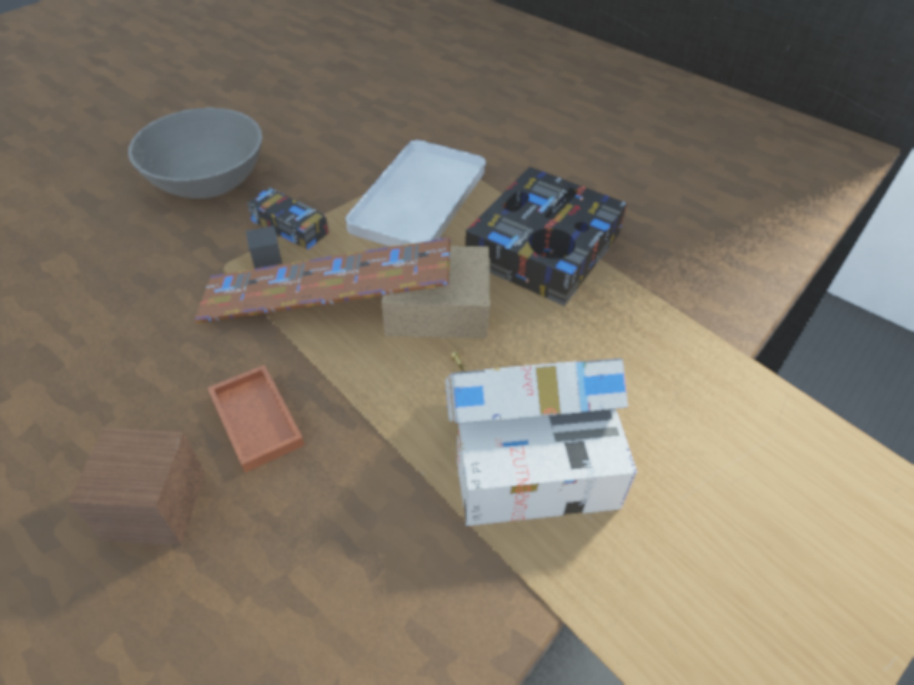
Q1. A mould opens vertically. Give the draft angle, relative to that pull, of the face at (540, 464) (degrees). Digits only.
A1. 90

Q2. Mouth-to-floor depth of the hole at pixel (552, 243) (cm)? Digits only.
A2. 3.1

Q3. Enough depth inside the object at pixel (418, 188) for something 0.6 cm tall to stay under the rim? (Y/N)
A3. Y.

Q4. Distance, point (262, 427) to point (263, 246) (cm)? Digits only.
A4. 18.6

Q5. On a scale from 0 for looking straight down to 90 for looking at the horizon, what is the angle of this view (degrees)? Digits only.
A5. 41

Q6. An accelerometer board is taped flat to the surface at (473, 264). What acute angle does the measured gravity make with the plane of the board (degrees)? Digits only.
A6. 90

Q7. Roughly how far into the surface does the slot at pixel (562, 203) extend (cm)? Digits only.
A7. 0.9

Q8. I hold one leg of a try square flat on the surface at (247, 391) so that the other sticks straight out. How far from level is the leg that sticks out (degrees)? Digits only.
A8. 89

